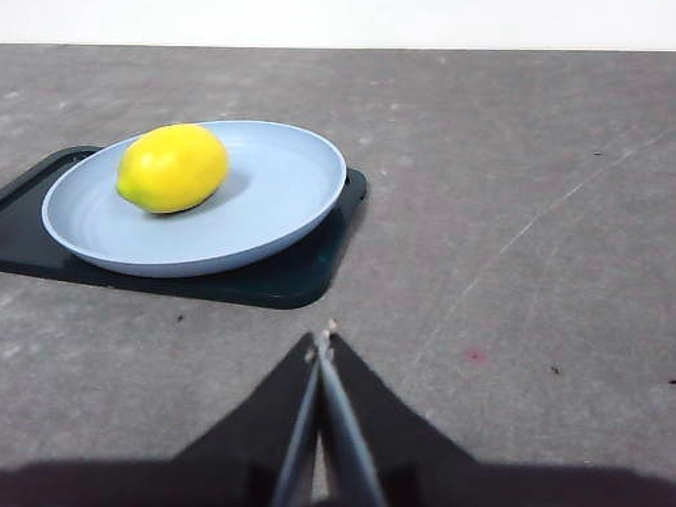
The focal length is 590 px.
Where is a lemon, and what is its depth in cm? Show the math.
Pixel: (174, 166)
Edge pixels: (119, 168), (228, 168)
Apparent size = 228 - 119 = 109 px
Real size ≈ 7.1 cm
Distance = focal length · real size / apparent size = 590 · 7.1 / 109 = 38.4 cm
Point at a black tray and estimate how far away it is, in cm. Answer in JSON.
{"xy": [1, 235], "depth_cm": 40.2}
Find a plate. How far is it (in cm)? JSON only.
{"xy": [279, 189], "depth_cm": 42.4}
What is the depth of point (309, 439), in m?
0.105
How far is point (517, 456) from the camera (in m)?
0.248
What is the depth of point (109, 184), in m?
0.433
